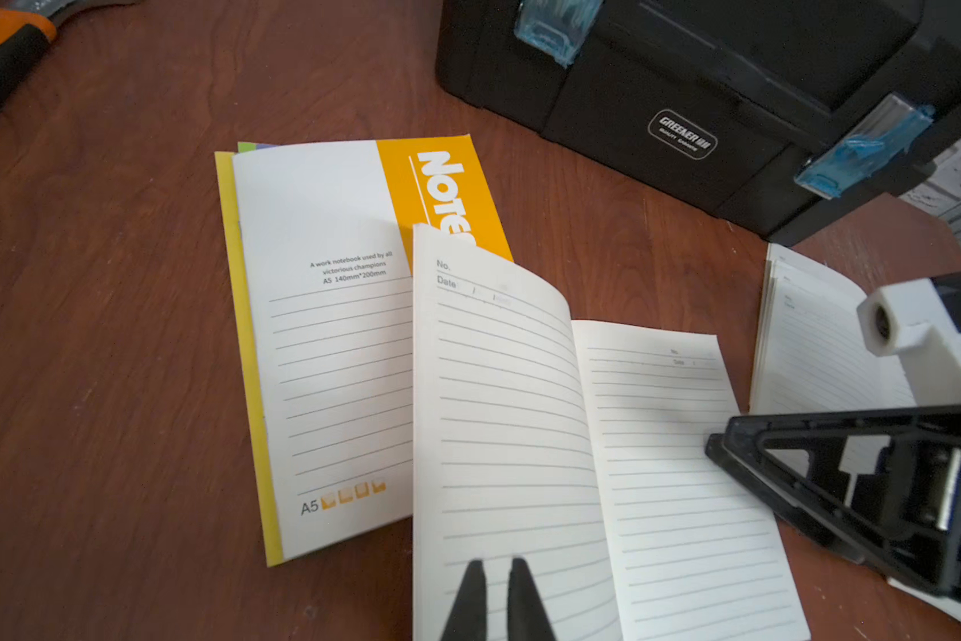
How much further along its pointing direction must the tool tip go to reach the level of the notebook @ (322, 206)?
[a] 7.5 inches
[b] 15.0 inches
a
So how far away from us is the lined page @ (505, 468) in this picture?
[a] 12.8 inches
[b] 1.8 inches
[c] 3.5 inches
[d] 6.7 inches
d
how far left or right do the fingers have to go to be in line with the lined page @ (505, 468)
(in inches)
Right: 0.1 inches.
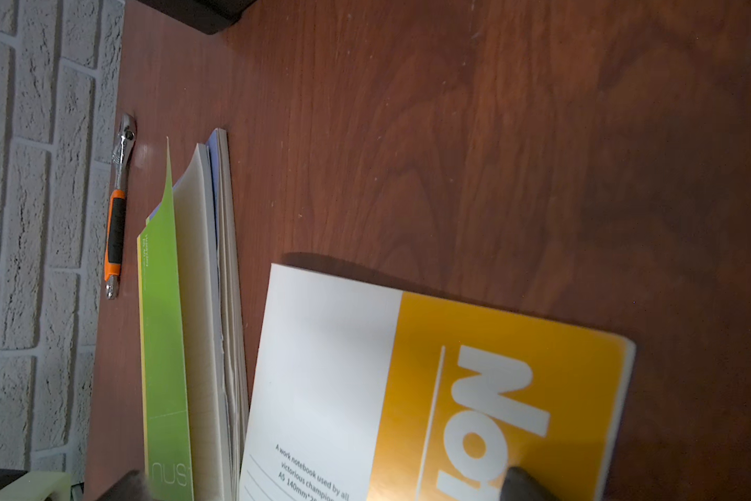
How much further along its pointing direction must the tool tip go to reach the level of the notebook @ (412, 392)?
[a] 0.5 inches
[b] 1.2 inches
b
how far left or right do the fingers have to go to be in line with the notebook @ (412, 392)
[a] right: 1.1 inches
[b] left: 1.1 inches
a
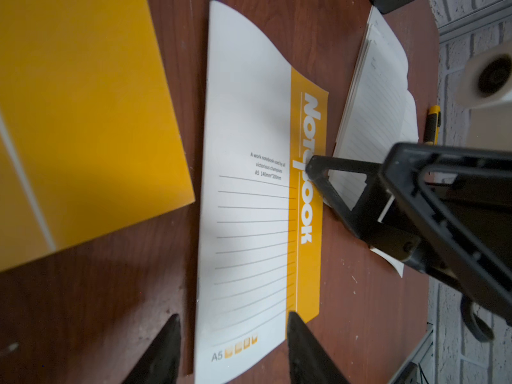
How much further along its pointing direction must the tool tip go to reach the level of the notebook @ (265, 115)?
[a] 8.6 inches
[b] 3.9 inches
b
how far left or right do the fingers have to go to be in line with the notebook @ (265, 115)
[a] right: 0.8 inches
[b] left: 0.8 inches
a
